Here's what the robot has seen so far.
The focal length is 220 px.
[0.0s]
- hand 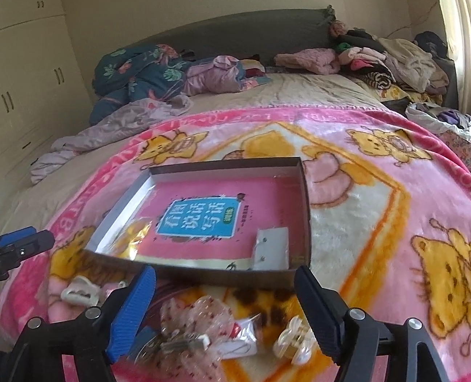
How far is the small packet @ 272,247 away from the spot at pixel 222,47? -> 202.4 cm.
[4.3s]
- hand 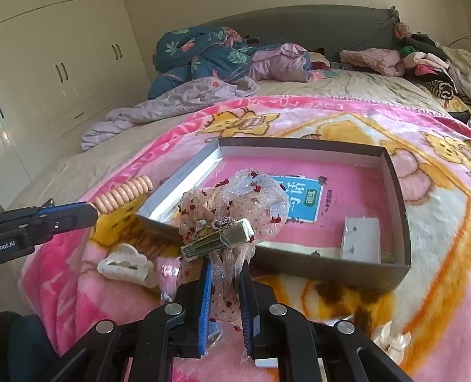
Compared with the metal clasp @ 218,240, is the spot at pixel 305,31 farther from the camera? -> Yes.
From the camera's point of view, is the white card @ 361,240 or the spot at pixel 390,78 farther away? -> The spot at pixel 390,78.
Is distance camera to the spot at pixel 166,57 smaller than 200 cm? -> Yes.
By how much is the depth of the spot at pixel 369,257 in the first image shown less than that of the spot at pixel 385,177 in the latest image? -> 4.5 cm.
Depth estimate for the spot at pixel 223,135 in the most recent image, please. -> 51.9 cm.
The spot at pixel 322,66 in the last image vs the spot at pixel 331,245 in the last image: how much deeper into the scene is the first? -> 116.4 cm.
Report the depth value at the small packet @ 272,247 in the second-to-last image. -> 25.4 cm.
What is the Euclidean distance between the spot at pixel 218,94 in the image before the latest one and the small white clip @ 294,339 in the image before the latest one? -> 125.1 cm.
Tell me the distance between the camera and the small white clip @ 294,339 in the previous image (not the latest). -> 16.0 cm.
